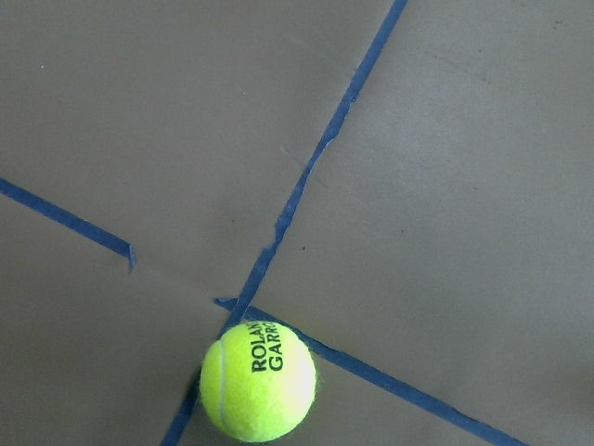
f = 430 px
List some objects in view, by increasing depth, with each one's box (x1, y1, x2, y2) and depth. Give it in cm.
1. yellow tennis ball: [200, 321, 316, 442]; 23.1 cm
2. blue tape: [215, 298, 528, 446]; 29.5 cm
3. blue tape: [161, 0, 407, 446]; 31.0 cm
4. blue tape: [0, 177, 136, 269]; 31.1 cm

